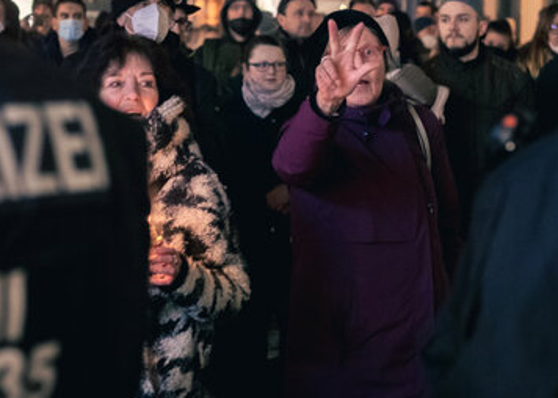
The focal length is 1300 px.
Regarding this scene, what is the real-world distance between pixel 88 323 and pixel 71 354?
0.19 ft

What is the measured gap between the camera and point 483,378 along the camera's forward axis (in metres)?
2.24

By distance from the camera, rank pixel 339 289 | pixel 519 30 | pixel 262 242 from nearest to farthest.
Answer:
pixel 339 289, pixel 262 242, pixel 519 30

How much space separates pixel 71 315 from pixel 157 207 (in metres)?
2.35

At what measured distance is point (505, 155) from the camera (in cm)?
240

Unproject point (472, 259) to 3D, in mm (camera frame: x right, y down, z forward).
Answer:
(348, 109, 2316)

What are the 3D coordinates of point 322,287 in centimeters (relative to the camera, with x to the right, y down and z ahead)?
(16, 32, 472)

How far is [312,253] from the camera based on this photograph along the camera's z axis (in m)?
4.75

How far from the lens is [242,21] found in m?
10.5

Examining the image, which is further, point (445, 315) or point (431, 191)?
point (431, 191)

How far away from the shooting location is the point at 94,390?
7.11 feet

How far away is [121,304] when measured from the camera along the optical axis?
2.22m

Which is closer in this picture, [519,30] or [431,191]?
[431,191]

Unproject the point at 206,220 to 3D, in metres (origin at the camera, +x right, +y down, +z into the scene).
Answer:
(-0.25, 0.07, 4.45)

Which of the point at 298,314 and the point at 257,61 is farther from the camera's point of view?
the point at 257,61

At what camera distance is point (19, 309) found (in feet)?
6.60

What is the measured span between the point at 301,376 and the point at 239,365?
2.80 m

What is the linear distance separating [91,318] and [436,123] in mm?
3318

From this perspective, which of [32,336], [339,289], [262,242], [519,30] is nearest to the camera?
[32,336]

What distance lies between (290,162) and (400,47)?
14.6ft

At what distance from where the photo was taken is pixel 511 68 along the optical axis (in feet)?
27.5

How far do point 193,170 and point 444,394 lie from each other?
230 centimetres

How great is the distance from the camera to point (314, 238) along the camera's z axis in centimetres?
476
